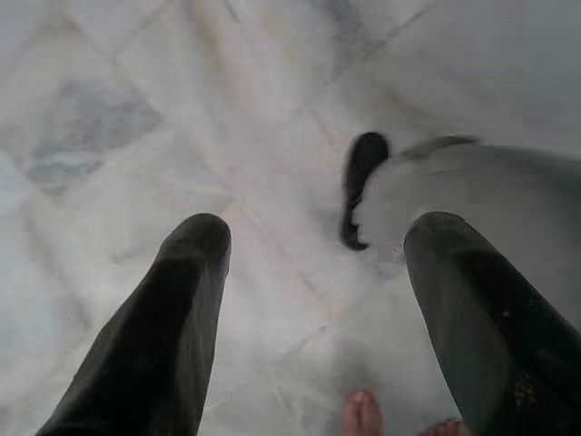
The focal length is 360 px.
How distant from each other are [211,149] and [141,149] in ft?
0.379

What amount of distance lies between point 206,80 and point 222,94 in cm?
3.3

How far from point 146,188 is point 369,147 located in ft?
1.208

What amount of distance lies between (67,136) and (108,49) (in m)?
0.156

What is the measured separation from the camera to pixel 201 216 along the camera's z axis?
10.0 centimetres

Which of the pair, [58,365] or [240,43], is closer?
[240,43]

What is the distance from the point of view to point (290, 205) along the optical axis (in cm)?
61.2

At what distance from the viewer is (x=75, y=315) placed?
0.653 m

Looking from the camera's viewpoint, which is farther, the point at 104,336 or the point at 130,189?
the point at 130,189

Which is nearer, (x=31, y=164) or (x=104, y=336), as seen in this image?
(x=104, y=336)

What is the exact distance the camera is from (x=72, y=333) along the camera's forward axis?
66.0 centimetres

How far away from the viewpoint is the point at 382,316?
629mm

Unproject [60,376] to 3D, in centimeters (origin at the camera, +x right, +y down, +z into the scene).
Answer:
(-42.7, 29.3, 67.6)

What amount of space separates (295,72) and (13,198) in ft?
1.709

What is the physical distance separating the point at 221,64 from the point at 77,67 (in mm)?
234

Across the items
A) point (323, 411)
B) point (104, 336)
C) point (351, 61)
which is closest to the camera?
point (104, 336)

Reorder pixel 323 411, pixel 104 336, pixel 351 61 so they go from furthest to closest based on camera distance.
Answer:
1. pixel 323 411
2. pixel 351 61
3. pixel 104 336

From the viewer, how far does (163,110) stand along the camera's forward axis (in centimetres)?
59.2

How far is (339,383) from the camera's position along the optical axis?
0.650 metres

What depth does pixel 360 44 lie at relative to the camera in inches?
22.26

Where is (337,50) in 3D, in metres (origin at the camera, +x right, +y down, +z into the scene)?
(0.070, -0.257, 0.568)

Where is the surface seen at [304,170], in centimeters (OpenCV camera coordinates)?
(2.1, -7.7, 60.1)

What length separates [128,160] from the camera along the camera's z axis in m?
0.606
